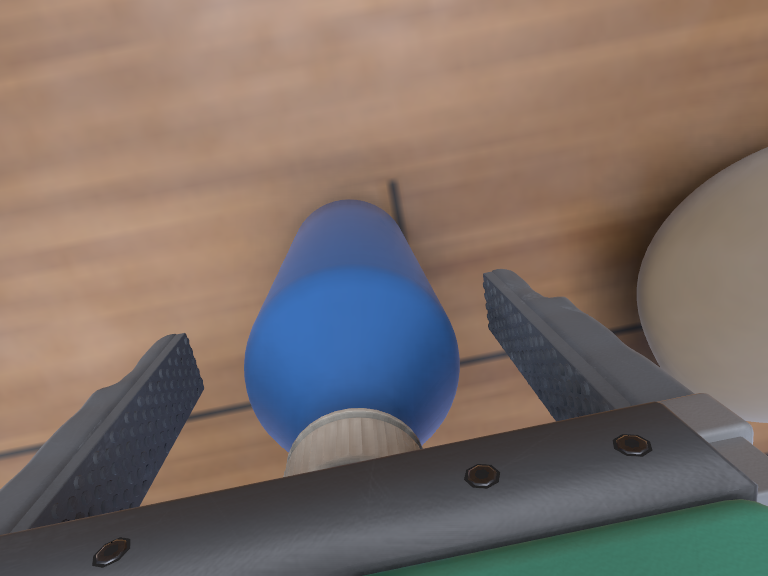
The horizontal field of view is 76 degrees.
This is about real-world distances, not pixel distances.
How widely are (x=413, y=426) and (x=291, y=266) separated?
0.252 ft

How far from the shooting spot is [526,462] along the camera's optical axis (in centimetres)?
6.7

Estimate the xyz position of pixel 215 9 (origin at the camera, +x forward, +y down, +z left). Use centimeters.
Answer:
(25.9, -14.7, 8.9)

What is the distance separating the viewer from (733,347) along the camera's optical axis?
0.855ft

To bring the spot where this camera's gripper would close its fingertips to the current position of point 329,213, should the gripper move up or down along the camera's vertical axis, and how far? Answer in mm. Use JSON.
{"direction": "up", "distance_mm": 54}

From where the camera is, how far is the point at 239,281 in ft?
1.000

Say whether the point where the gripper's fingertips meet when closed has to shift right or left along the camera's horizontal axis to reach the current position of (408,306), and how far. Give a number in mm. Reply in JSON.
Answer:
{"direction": "right", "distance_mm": 23}

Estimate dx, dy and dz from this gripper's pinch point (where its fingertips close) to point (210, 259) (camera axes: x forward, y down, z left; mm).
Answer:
(115, -34, 90)

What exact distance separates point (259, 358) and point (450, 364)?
56mm

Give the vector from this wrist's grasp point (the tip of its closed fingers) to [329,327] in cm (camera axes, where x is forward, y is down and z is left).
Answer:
(-5.3, -0.6, -0.1)

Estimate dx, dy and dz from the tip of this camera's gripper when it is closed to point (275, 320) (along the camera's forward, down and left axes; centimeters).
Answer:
(-4.3, -0.7, 1.5)

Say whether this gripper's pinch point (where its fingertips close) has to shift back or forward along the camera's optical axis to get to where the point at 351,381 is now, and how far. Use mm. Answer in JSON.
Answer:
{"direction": "back", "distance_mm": 64}

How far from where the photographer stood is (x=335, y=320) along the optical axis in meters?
0.132

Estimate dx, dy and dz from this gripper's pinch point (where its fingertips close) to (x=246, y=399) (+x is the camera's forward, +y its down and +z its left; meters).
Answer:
(0.146, 0.059, 0.077)

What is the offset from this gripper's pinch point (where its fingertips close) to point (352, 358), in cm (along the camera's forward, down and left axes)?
(-6.0, 0.2, -0.8)

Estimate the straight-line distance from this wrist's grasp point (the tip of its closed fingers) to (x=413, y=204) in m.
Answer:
0.136

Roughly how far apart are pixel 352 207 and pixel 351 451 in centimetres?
18.2

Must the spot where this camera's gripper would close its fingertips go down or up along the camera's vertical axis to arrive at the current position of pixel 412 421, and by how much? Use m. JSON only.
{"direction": "down", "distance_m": 0.018}

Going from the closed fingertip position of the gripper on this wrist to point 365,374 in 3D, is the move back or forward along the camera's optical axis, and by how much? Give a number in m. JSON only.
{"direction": "back", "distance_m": 0.062}

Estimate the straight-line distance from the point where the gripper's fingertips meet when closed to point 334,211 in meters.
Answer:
0.088
